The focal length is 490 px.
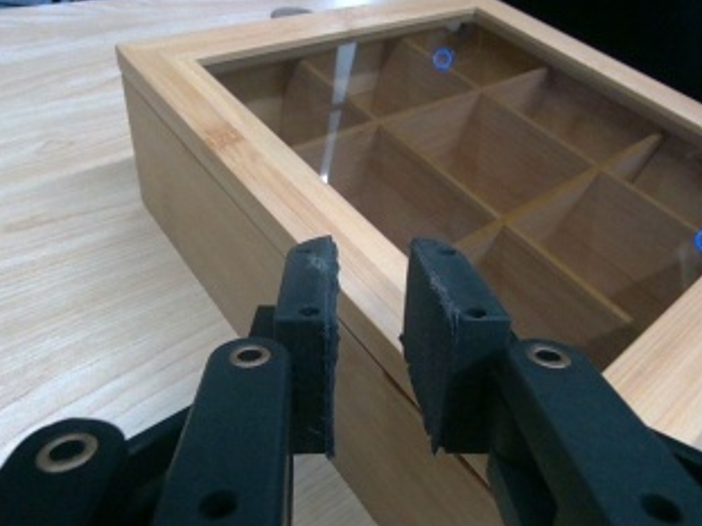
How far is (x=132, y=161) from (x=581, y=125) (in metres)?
0.250

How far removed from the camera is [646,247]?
0.677 feet

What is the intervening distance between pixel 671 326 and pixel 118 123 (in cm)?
30.3

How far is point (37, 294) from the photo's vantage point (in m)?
0.209

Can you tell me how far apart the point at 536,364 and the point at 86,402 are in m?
0.174

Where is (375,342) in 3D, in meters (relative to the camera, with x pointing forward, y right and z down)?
(0.115, 0.006, 0.018)

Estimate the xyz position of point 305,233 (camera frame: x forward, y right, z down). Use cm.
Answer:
(13.9, -1.3, -0.8)

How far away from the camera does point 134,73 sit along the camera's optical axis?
194mm

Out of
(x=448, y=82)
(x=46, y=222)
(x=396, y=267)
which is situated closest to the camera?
(x=396, y=267)

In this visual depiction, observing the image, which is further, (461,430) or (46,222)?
(46,222)

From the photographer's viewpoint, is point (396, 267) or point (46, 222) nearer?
point (396, 267)

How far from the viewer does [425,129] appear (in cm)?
23.6

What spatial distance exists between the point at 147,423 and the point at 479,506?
132 mm

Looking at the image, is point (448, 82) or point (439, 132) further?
point (448, 82)

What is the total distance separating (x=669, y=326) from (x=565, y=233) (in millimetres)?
88

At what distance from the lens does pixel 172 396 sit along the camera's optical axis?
7.50 inches

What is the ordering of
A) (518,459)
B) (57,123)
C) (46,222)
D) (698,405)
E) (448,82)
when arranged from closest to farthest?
(518,459) → (698,405) → (46,222) → (448,82) → (57,123)

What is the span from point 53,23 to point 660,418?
0.456 meters

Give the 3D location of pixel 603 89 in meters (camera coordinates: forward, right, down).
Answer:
(0.259, 0.130, -0.090)

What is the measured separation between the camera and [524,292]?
17.9cm

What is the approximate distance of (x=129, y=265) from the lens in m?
0.228

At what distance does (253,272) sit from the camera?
176 mm

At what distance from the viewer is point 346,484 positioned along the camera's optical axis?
0.586ft
